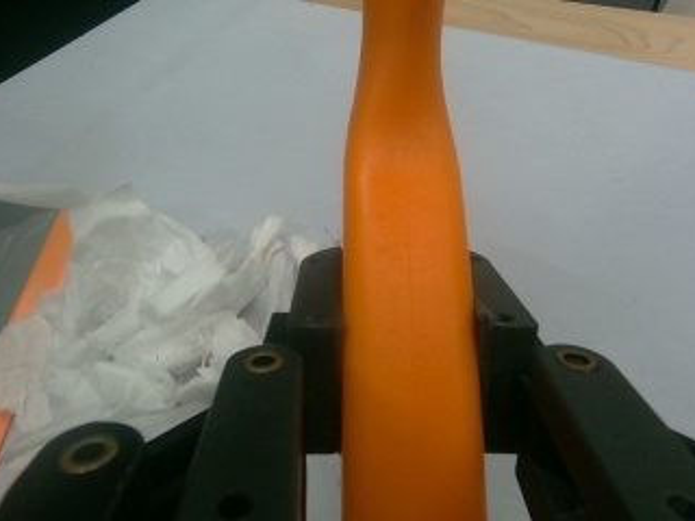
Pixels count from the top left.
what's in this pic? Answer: A black gripper around a smooth orange handle-like object, with crumpled white material off to the left on a pale surface.
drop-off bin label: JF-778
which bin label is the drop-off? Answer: The drop-off bin label is JF-778.
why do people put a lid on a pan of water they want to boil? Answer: The lid traps heat and steam, so the water boils sooner.
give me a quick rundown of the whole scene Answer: A long, smooth orange piece runs up the middle between two black gripper fingers. A heap of crumpled white sheets lies on the left, beside something grey with an orange edge. The surface underneath is pale, with a strip of light wood at the far side.
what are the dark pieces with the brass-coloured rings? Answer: gripper fingers
From the camera, how far is the point at (374, 448) in centimeters? Format: JSON Answer: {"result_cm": 7.3}
Work out how far the paper scraps at (137, 315) is from the camera's viewpoint. Give it in centimeters. Format: JSON Answer: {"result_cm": 17.5}
Need the farther of the point at (172, 400) and the point at (511, 311) from the camera. Format: JSON Answer: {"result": "point at (172, 400)"}
